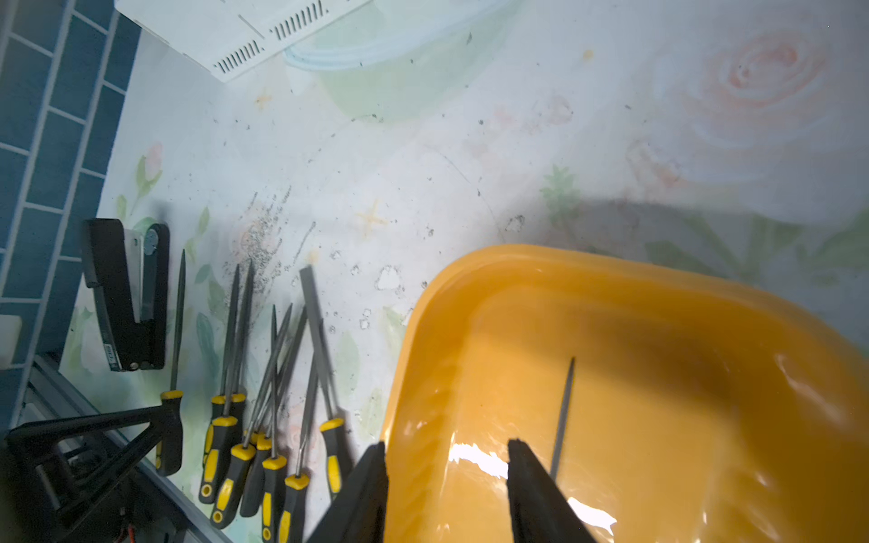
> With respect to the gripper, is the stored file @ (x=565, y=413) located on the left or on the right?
right
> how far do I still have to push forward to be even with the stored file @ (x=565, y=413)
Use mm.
62
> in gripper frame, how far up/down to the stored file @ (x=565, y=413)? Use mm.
down: 52
